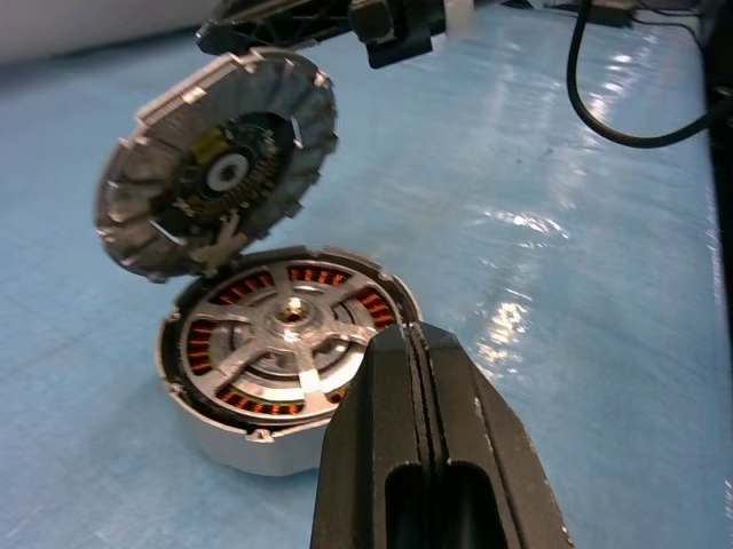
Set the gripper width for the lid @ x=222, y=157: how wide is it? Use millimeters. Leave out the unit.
94
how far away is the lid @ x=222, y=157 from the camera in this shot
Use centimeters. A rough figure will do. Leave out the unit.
15
